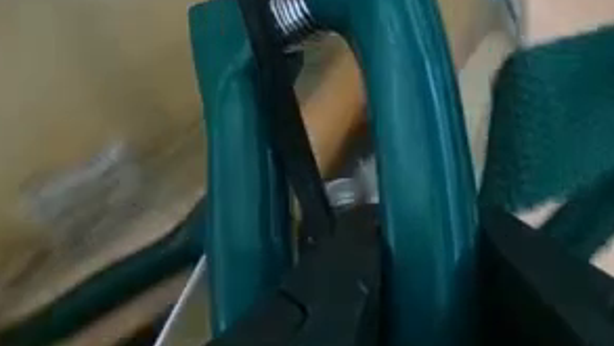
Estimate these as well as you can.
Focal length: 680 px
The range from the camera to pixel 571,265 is 8.0cm.
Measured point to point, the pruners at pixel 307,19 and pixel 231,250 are 3.8cm apart.
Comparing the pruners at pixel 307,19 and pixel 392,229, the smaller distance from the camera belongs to pixel 392,229.
